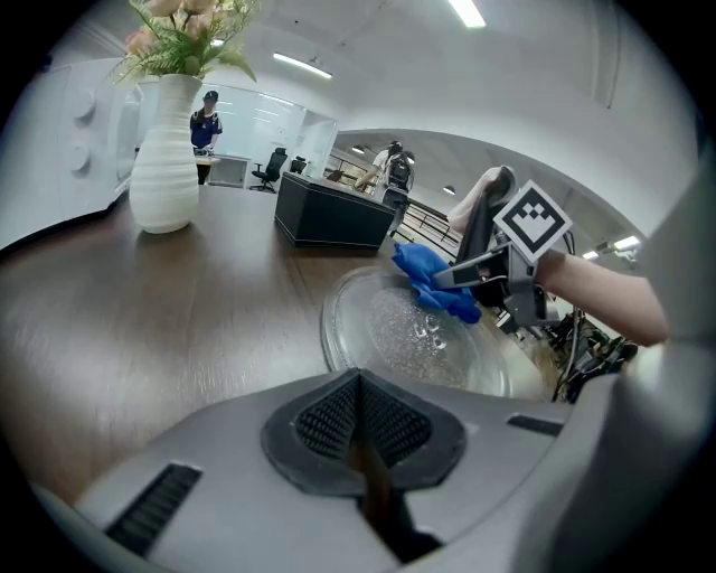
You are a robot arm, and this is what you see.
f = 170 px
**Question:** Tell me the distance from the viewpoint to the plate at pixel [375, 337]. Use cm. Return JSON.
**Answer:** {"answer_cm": 15.6}

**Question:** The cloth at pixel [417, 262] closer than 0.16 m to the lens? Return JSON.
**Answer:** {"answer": false}

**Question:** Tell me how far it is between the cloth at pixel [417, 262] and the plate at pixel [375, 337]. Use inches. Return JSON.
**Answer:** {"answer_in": 6.2}

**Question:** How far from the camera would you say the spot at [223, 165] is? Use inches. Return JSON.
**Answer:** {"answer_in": 100.8}

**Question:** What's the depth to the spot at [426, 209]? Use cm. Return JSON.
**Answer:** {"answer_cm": 225.6}

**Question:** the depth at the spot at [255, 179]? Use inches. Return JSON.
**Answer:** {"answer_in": 131.5}

